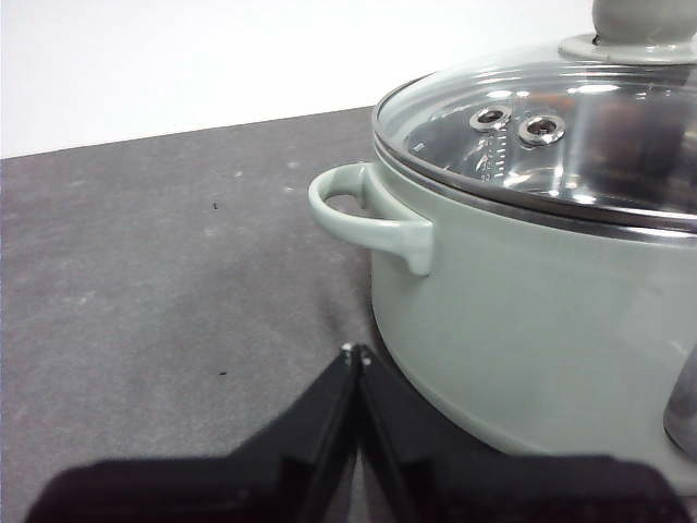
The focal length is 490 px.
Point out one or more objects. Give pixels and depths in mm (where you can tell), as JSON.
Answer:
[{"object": "side handle", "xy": [364, 218]}, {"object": "pot", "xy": [522, 316], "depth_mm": 183}]

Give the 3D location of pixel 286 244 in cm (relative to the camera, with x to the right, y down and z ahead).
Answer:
(-6.1, -1.6, 43.4)

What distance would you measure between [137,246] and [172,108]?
34.2 cm

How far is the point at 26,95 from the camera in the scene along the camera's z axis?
652mm

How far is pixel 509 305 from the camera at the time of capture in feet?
0.607

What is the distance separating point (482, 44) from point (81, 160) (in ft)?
2.031

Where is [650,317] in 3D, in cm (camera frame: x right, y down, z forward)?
(9.4, 1.8, 15.9)

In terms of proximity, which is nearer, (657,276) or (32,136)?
(657,276)

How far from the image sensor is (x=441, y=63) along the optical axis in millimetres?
792

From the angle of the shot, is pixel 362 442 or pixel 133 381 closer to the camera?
pixel 362 442

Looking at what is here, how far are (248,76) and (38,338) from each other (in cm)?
49.8

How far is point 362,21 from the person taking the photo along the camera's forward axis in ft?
2.388

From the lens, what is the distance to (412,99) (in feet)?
0.934

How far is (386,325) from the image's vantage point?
0.270 m

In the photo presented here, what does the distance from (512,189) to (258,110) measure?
0.650 meters

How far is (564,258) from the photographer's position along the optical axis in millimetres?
163

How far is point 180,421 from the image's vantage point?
0.279 meters

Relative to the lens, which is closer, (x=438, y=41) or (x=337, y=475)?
(x=337, y=475)
